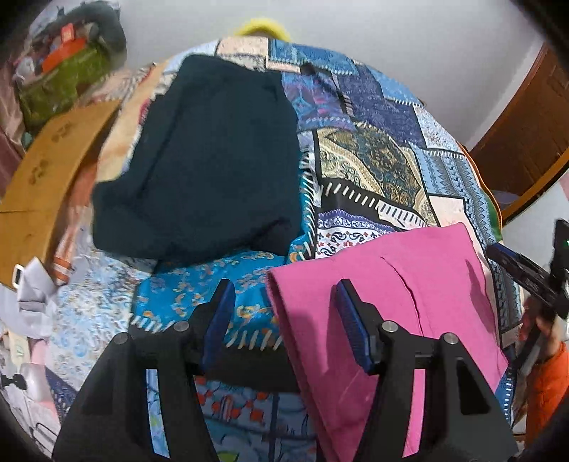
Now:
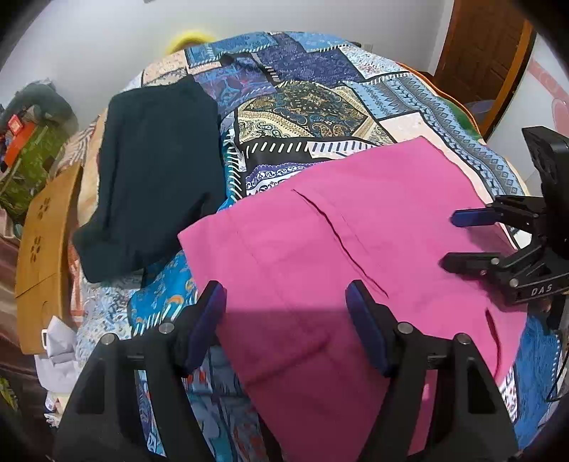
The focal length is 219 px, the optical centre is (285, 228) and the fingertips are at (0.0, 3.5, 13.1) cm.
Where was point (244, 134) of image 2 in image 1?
[327, 167]
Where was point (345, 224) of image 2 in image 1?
[422, 304]
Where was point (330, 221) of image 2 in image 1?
[414, 299]
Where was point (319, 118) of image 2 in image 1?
[392, 180]
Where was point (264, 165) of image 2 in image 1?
[343, 211]
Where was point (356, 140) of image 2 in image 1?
[414, 214]
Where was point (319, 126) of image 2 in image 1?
[391, 188]
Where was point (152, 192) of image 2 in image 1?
[210, 182]
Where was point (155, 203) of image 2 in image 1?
[213, 199]
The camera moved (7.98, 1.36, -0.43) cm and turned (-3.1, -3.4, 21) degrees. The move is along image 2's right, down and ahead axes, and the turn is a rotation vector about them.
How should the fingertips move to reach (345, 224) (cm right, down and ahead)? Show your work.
In image 1: (422, 304)
Lens distortion: too large to triangulate
Depth by eye: about 14.6 cm
Right of the camera = (x - centre x) * depth / focal length = (345 - 285) * 14.6 / 219 = 4.0 cm
Down from the camera = (y - centre y) * depth / focal length = (224 - 228) * 14.6 / 219 = -0.3 cm
From the fingertips = (right, down, depth) - fingertips = (4.0, -0.3, 14.6) - (0.0, 3.5, 13.1) = (4.0, -3.8, 1.5) cm
Would closing now pinch that exact spot? no
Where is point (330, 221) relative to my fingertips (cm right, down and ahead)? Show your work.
In image 1: (414, 299)
Lens distortion: too large to triangulate
Depth by eye: about 14.6 cm
Right of the camera = (x - centre x) * depth / focal length = (330 - 285) * 14.6 / 219 = 3.0 cm
Down from the camera = (y - centre y) * depth / focal length = (221 - 228) * 14.6 / 219 = -0.5 cm
From the fingertips = (right, down, depth) - fingertips = (3.0, -0.5, 14.6) - (0.0, 3.5, 13.1) = (3.0, -4.0, 1.5) cm
Would closing now pinch that exact spot? no
